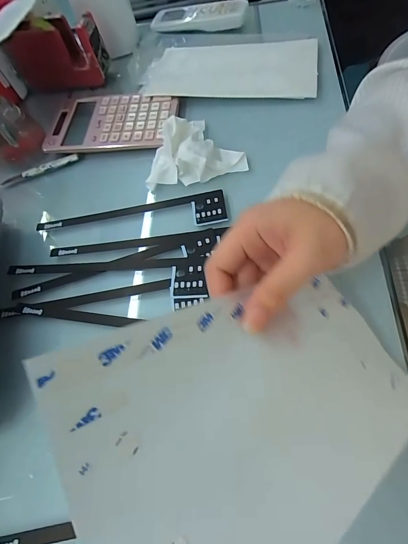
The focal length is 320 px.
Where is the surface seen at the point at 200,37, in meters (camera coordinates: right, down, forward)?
(-0.006, -0.382, 0.524)

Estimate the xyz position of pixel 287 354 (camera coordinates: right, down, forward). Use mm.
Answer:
(56, 55, 210)

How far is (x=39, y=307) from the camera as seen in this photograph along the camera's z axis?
325mm

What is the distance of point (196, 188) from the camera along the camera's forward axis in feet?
1.212

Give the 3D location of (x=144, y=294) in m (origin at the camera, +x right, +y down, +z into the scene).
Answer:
(-0.059, 0.023, 0.315)

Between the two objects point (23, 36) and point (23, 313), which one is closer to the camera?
point (23, 313)

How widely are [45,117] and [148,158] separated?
0.254m

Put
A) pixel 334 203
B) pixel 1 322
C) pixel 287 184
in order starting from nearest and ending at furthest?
pixel 334 203, pixel 287 184, pixel 1 322

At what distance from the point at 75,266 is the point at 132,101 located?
25.7cm

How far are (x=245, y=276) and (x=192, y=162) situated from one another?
0.637ft

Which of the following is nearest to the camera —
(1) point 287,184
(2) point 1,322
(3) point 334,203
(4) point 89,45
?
(3) point 334,203

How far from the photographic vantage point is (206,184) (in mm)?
372

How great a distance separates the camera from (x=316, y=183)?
0.678 ft

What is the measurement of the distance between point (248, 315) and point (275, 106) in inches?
13.17

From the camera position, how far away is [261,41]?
1.605 ft

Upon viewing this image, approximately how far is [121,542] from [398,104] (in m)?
0.331

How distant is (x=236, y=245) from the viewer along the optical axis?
0.209 m

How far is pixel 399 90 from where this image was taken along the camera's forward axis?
0.861 ft

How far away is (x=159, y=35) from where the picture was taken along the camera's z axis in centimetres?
54.4

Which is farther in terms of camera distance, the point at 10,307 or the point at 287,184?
the point at 10,307

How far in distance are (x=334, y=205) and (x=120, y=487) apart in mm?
184

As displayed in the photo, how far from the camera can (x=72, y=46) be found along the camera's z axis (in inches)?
19.47

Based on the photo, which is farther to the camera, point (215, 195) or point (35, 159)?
point (35, 159)
